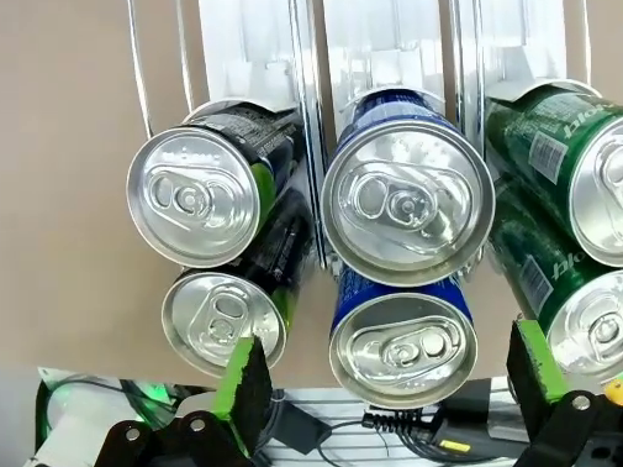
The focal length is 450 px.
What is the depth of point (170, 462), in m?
0.089
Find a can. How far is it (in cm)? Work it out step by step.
Position in the image: (407, 193)
Edge pixels: (377, 280), (440, 116)
Size in pixels = sqrt((440 - 377)**2 + (280 - 116)**2) = 176 px
Physical size ~ 5.3 cm
Distance from the camera = focal length * physical size / size in pixels = 450 * 5.3 / 176 = 13.6 cm
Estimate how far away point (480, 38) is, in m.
0.235
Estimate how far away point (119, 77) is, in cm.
25.6
